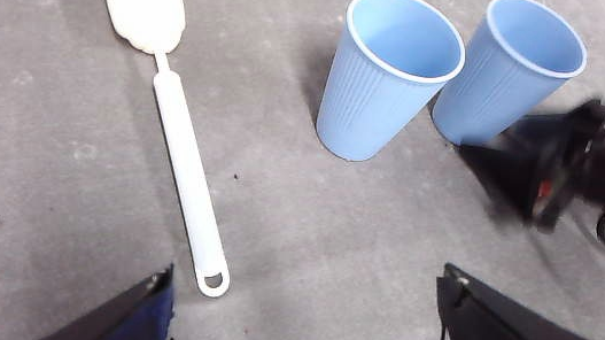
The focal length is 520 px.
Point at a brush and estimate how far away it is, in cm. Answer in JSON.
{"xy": [178, 148], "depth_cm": 34.6}
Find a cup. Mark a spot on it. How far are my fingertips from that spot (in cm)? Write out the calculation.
Where the fingertips would meet: pixel (307, 284), depth ≈ 13.3 cm
Cup: pixel (507, 69), depth ≈ 37.0 cm
Ahead = object depth - fingertip depth = 37.0 - 13.3 = 23.7 cm
Right of the fingertips ≈ 14.2 cm
Down from the fingertips ≈ -10.4 cm
Straight-line distance = √(ahead² + right² + down²) = √(23.7² + 14.2² + (-10.4)²) = 29.5 cm
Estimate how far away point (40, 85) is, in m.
0.363
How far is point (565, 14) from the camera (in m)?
0.634
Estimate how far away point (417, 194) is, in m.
0.410
